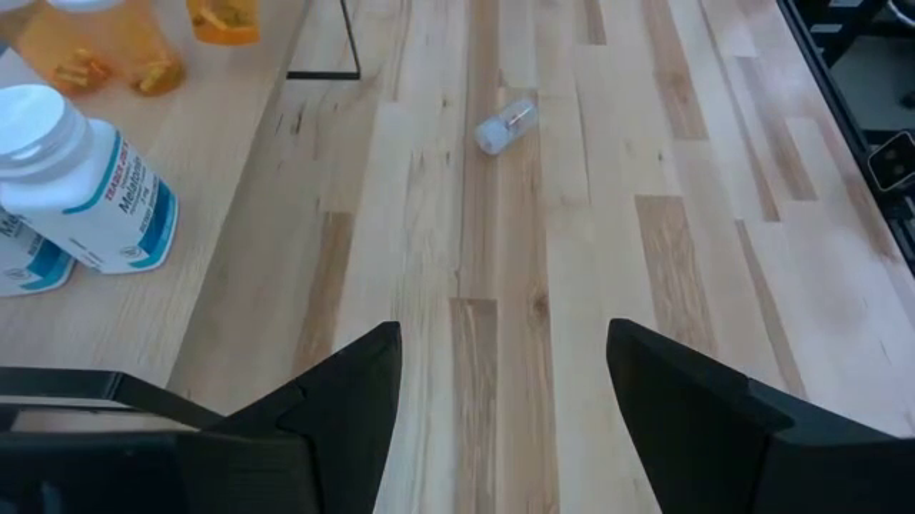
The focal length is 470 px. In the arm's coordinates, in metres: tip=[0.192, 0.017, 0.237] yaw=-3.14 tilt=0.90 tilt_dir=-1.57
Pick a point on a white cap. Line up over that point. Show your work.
White cap: at (39, 116)
Going straight down, the gripper lands at: (476, 477)
Offset right in the picture ≈ -0.173 m
Offset up in the picture ≈ 0.099 m
Picture right, in the arm's axes = (cos(yaw), sin(yaw)) = (cos(-3.14), sin(-3.14)) = (-1.000, -0.002)
Picture up, in the arm's axes = (-sin(yaw), cos(yaw)) = (0.002, -1.000)
Move = offset right × picture right + offset up × picture up = -0.173 × (-1.000, -0.002) + 0.099 × (0.002, -1.000) = (0.173, -0.099) m
New position = tip + move = (0.192, 0.017) + (0.173, -0.099) = (0.365, -0.082) m
Length of the move = √(0.173² + (-0.099)²) = 0.199 m
Lined up already (within 0.02 m)? 0.199 ≥ 0.02, so no
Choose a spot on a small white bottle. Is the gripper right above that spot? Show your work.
Small white bottle: at (496, 133)
Going straight down, the gripper lands at: (476, 477)
Offset right in the picture ≈ 0.023 m
Offset up in the picture ≈ 0.305 m
Picture right, in the arm's axes = (cos(yaw), sin(yaw)) = (cos(-3.14), sin(-3.14)) = (-1.000, -0.002)
Picture up, in the arm's axes = (-sin(yaw), cos(yaw)) = (0.002, -1.000)
Move = offset right × picture right + offset up × picture up = 0.023 × (-1.000, -0.002) + 0.305 × (0.002, -1.000) = (-0.022, -0.305) m
New position = tip + move = (0.192, 0.017) + (-0.022, -0.305) = (0.170, -0.288) m
Length of the move = √((-0.022)² + (-0.305)²) = 0.306 m
Lined up (within 0.02 m)? 0.306 ≥ 0.02, so no
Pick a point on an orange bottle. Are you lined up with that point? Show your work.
Orange bottle: at (39, 34)
Going straight down, the gripper lands at: (476, 477)
Offset right in the picture ≈ -0.259 m
Offset up in the picture ≈ 0.214 m
Picture right, in the arm's axes = (cos(yaw), sin(yaw)) = (cos(-3.14), sin(-3.14)) = (-1.000, -0.002)
Picture up, in the arm's axes = (-sin(yaw), cos(yaw)) = (0.002, -1.000)
Move = offset right × picture right + offset up × picture up = -0.259 × (-1.000, -0.002) + 0.214 × (0.002, -1.000) = (0.259, -0.213) m
New position = tip + move = (0.192, 0.017) + (0.259, -0.213) = (0.451, -0.196) m
Length of the move = √(0.259² + (-0.213)²) = 0.335 m
Lined up (within 0.02 m)? 0.335 ≥ 0.02, so no
